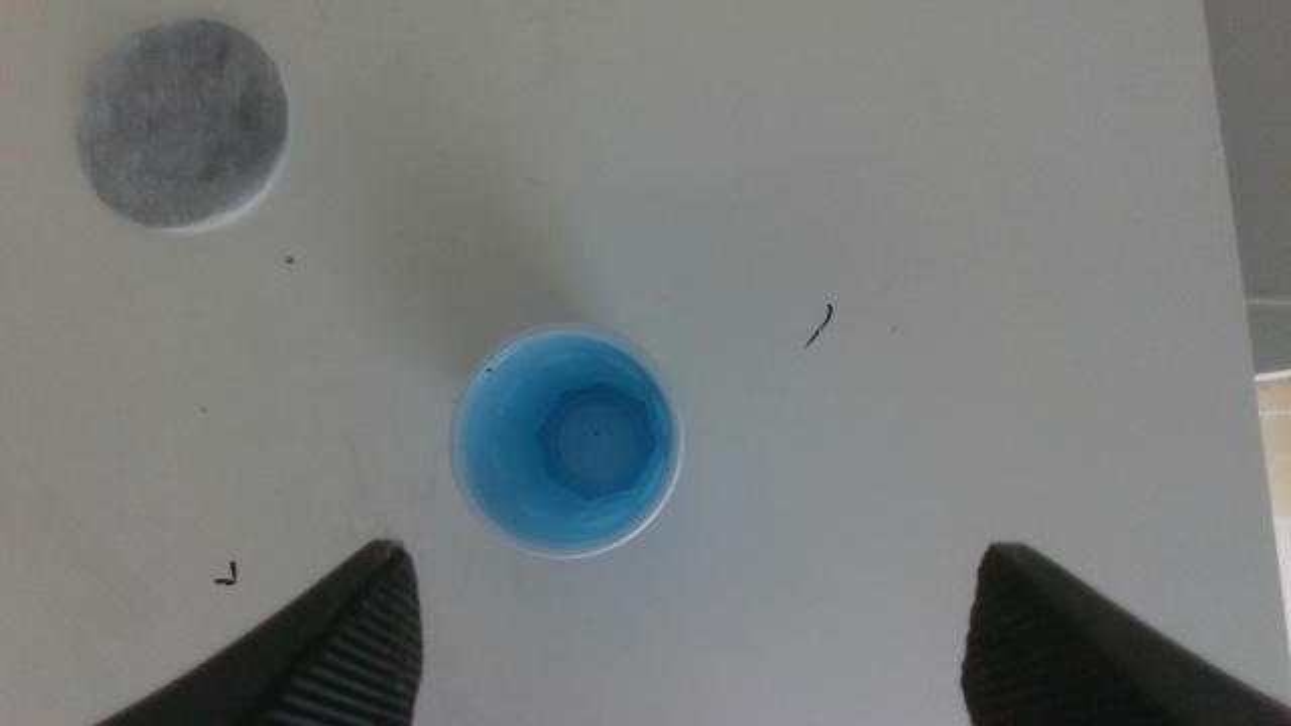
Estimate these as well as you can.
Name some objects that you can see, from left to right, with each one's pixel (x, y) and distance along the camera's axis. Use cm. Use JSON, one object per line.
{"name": "gray round pad", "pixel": [182, 124], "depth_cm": 37.5}
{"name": "blue plastic cup", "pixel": [567, 442], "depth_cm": 35.4}

